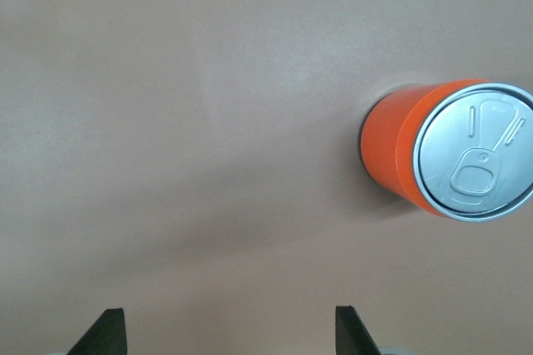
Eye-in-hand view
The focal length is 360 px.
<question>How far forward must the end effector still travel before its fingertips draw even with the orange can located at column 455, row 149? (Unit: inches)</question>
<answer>around 10.1 inches</answer>
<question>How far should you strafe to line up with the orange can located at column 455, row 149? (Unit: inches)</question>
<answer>right: 9.8 inches</answer>
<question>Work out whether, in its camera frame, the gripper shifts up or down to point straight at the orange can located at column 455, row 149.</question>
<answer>up</answer>
